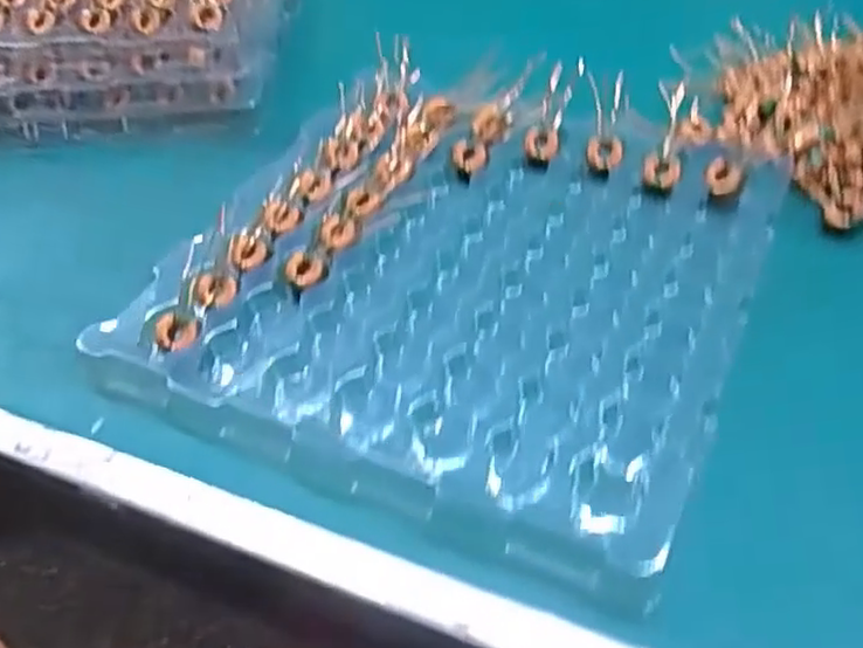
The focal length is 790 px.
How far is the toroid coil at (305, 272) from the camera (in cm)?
41.8
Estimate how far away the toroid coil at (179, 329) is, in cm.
38.9
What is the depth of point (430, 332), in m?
0.403
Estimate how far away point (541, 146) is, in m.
0.478
